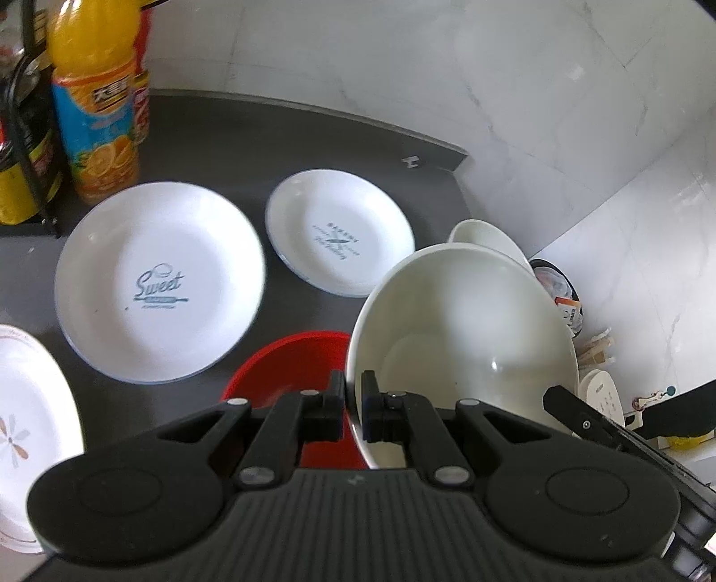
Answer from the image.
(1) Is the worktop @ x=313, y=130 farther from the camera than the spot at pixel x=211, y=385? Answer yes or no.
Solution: Yes.
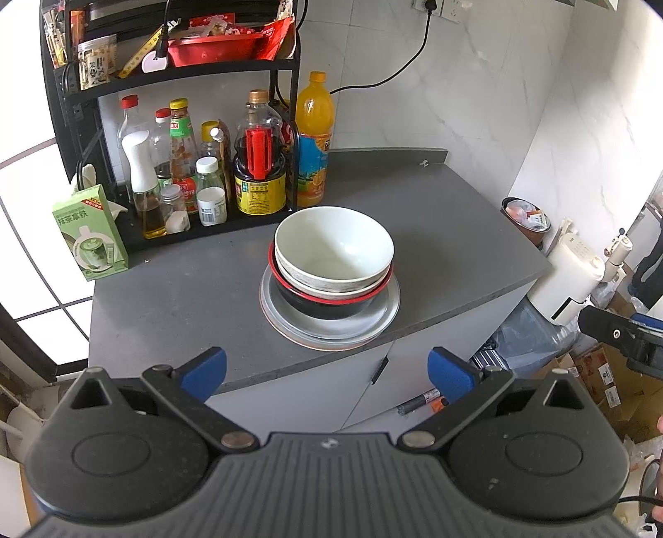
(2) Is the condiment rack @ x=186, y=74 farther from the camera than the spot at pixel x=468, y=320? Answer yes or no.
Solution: No.
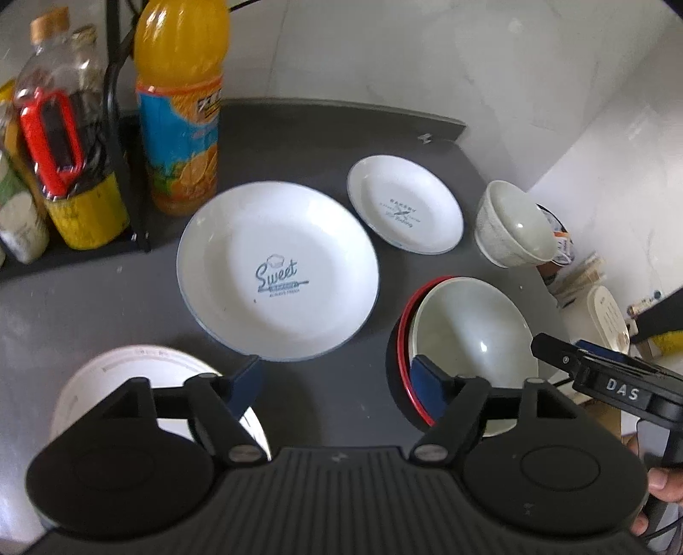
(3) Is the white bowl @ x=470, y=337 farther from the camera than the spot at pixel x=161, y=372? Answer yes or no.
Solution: Yes.
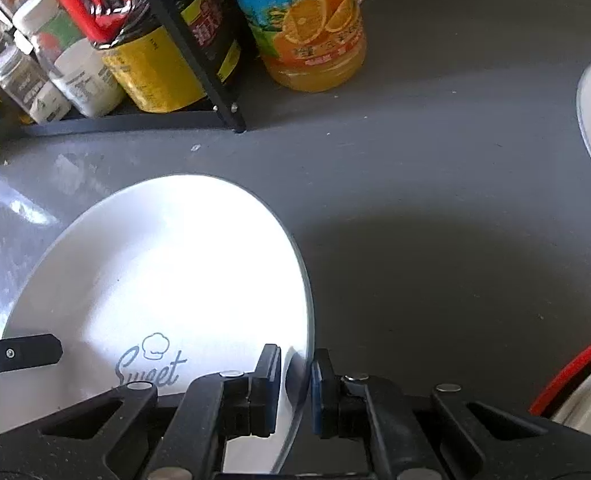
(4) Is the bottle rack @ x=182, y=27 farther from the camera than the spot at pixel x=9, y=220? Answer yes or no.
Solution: No.
